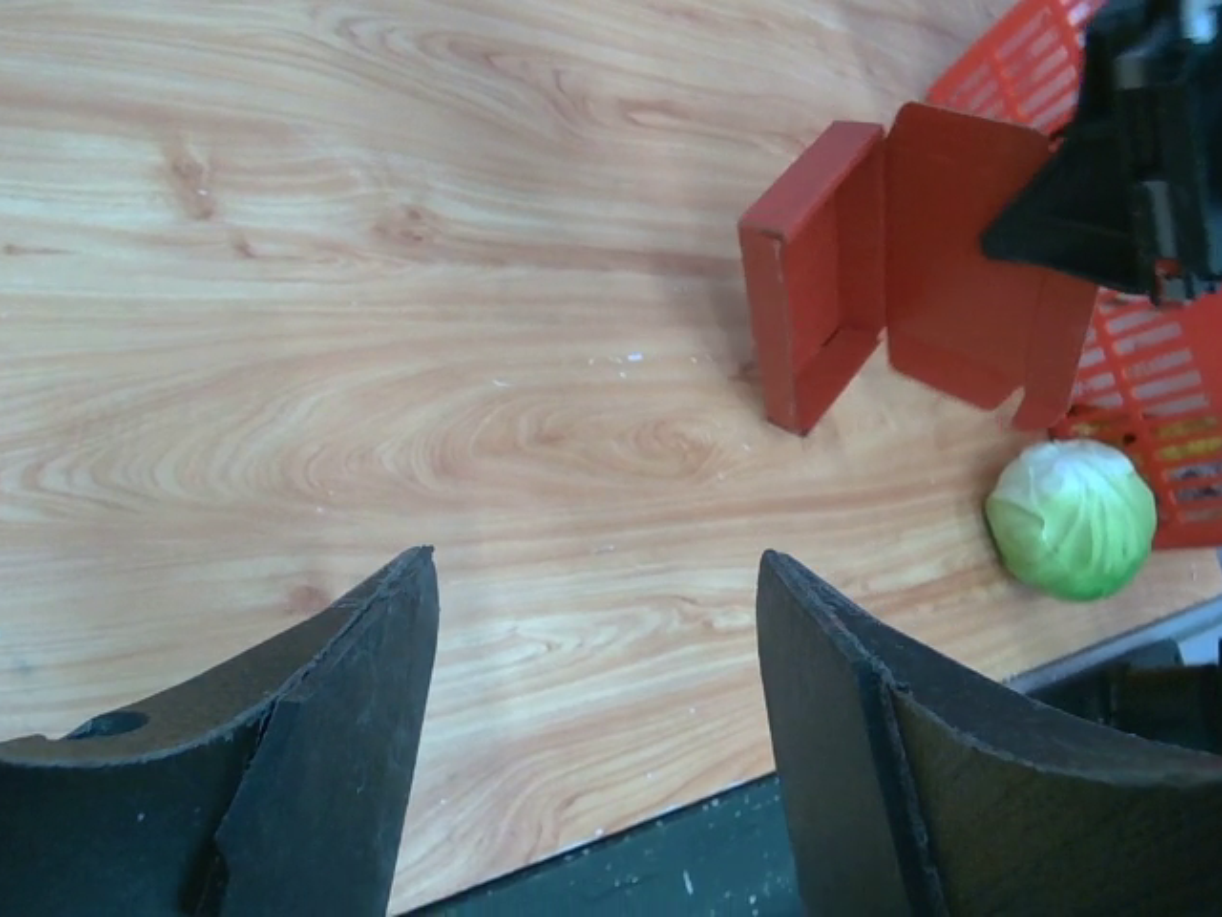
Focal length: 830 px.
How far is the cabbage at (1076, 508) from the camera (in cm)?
50.1
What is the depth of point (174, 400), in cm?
29.7
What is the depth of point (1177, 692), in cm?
51.1
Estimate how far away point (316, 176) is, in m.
0.350
